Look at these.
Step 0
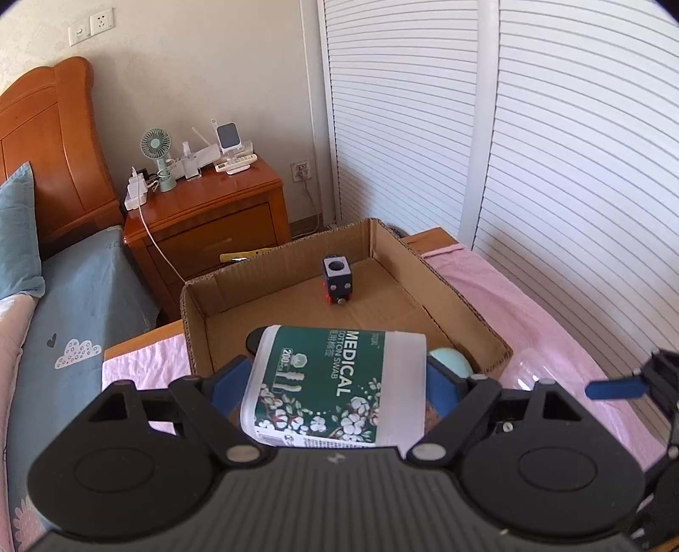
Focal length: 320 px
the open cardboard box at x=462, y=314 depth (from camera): 28 centimeters
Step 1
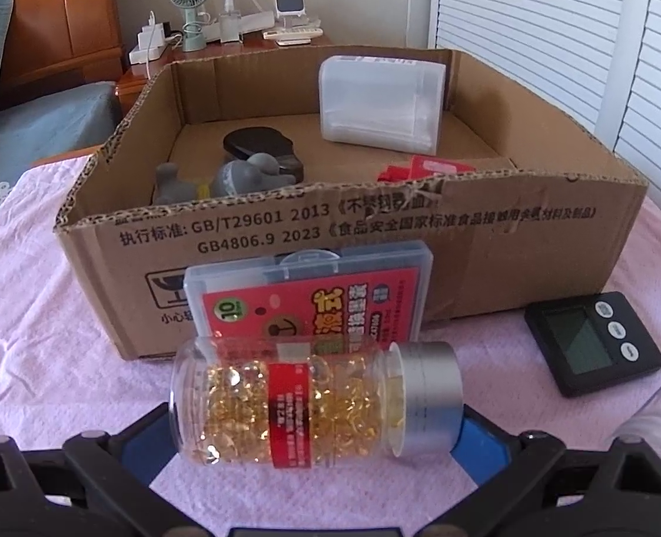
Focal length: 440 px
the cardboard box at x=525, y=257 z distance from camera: 18 centimeters
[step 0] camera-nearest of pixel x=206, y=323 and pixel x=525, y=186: pixel x=206, y=323
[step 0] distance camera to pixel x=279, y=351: 14 centimeters
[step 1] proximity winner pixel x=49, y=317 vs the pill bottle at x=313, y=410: the pill bottle at x=313, y=410
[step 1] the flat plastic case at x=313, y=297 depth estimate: 15 centimeters
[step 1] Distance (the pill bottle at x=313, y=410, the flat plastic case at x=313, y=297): 4 centimeters
